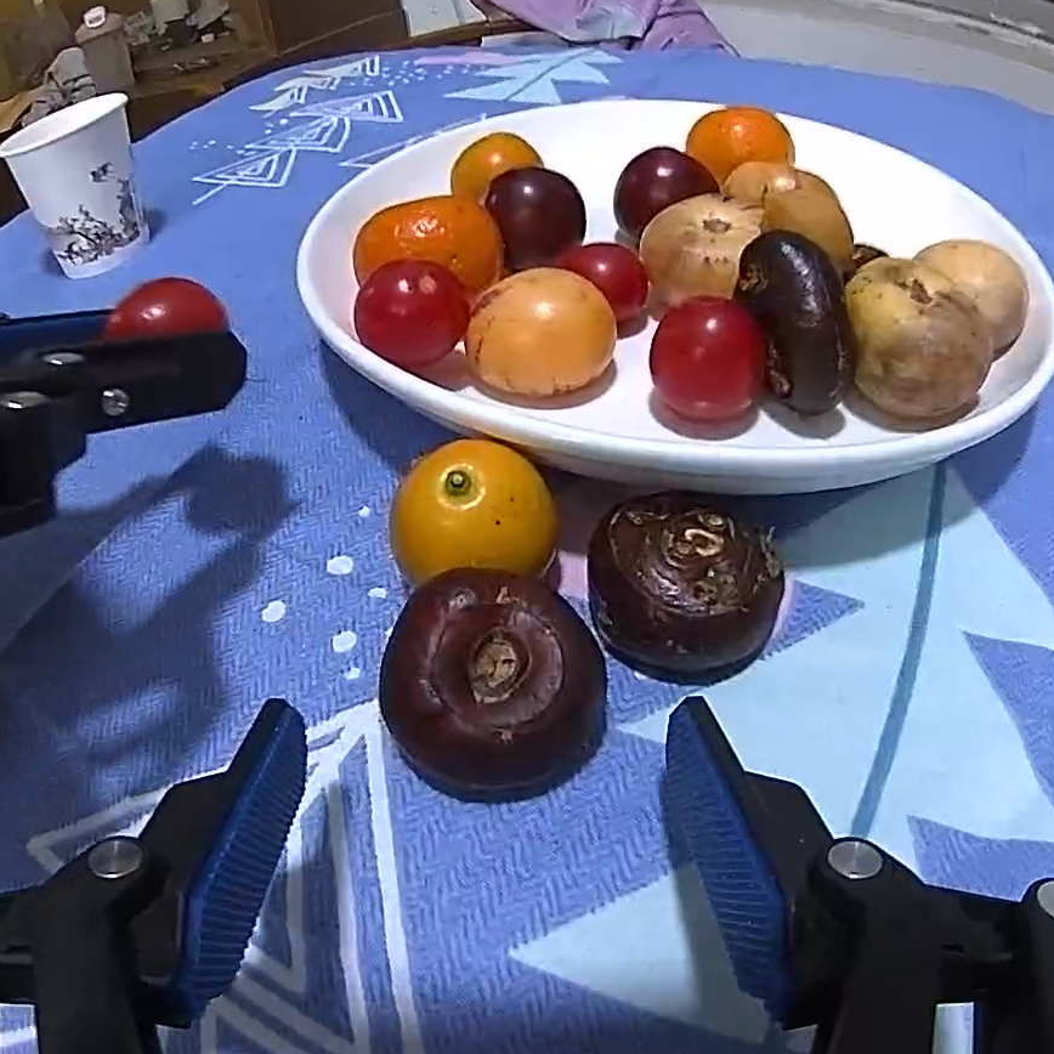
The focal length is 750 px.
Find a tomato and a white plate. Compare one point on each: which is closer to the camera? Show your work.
Tomato: at (710, 350), depth ≈ 17.3 cm
White plate: at (899, 202), depth ≈ 25.3 cm
Depths: 17.3 < 25.3
Closer: tomato
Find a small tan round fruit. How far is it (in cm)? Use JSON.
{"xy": [980, 267], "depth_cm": 18.2}
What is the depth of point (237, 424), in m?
0.228
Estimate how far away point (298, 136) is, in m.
0.439
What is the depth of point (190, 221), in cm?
36.3
